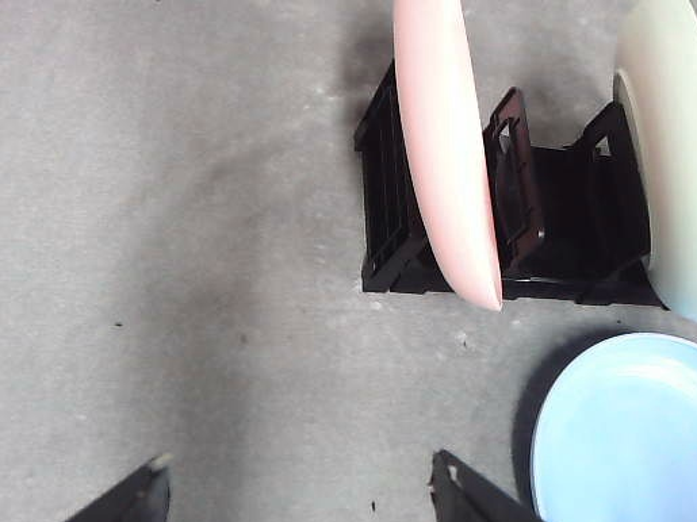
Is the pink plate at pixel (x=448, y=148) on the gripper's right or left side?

right

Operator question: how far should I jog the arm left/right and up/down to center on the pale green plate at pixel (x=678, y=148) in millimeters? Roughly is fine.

181 millimetres right / 47 millimetres up

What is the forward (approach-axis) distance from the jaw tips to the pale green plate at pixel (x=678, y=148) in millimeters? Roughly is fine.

205 millimetres

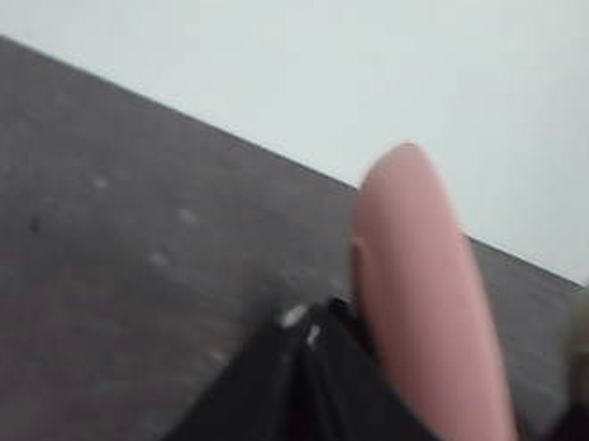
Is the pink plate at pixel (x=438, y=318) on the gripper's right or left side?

right

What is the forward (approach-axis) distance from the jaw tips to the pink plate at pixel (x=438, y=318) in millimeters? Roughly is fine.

146 millimetres

